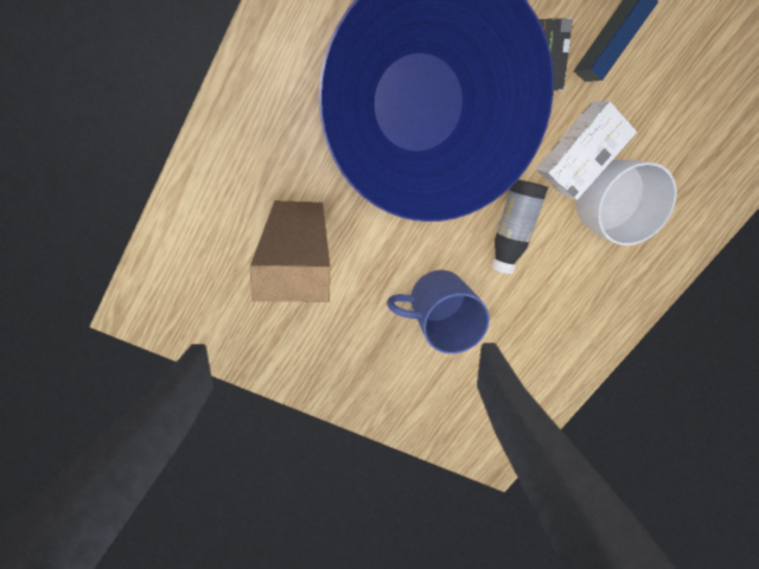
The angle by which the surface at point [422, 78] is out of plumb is 90°.
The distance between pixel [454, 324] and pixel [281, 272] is 34.5cm.
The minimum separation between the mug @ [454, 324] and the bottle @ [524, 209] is 4.1cm.
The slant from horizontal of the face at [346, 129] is 55°.
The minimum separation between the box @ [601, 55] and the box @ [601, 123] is 2.6cm.
